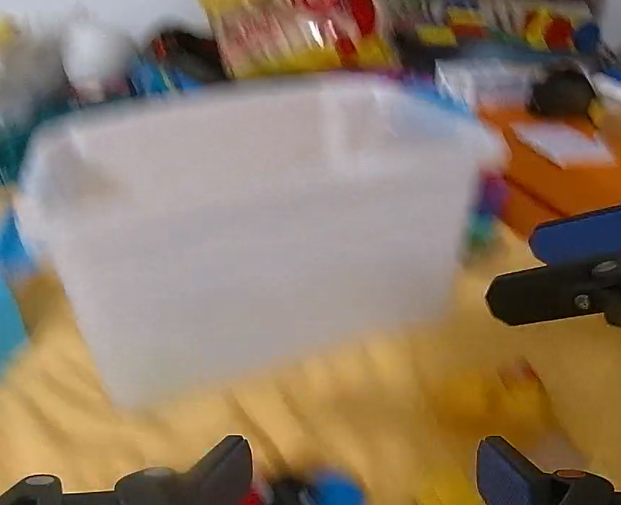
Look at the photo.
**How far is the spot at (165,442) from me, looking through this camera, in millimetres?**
263 millimetres

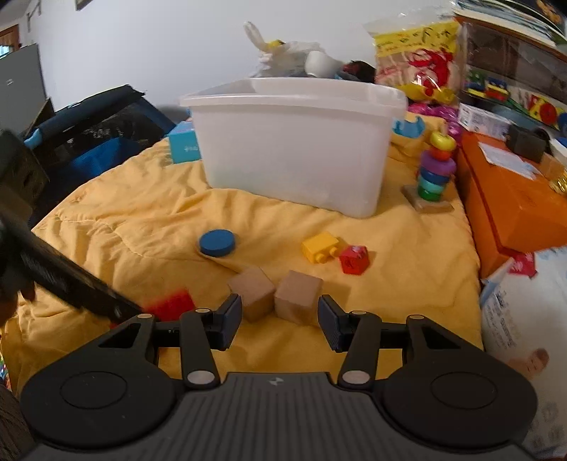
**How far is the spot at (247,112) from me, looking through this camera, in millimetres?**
261 millimetres

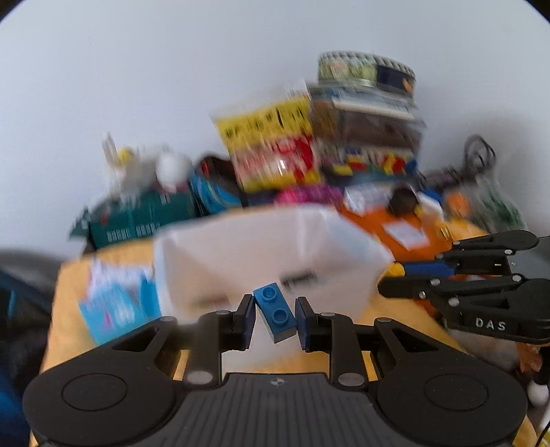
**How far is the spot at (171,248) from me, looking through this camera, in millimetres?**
319 millimetres

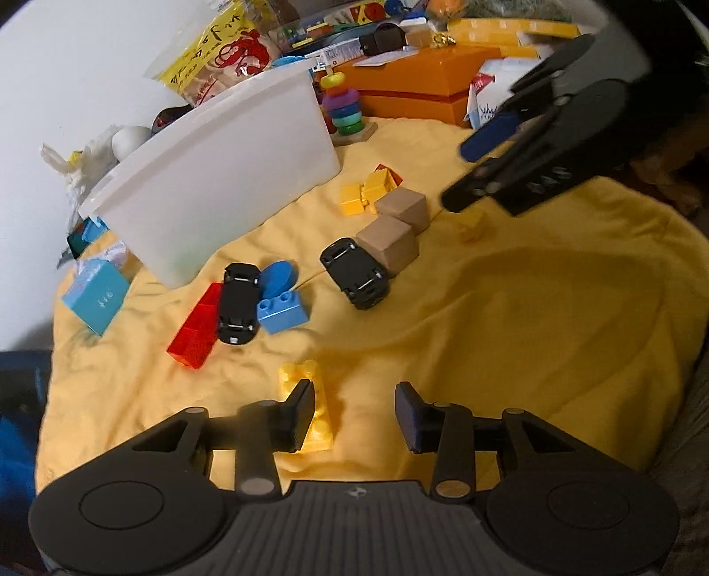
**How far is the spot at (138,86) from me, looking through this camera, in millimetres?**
492 millimetres

